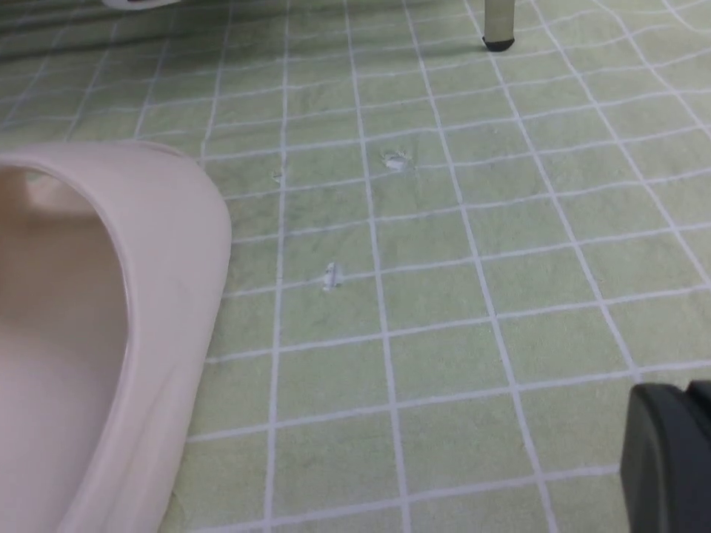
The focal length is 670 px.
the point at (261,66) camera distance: 20 inches.
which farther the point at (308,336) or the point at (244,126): The point at (244,126).
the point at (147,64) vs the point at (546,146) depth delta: 6 inches.
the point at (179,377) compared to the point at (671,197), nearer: The point at (179,377).
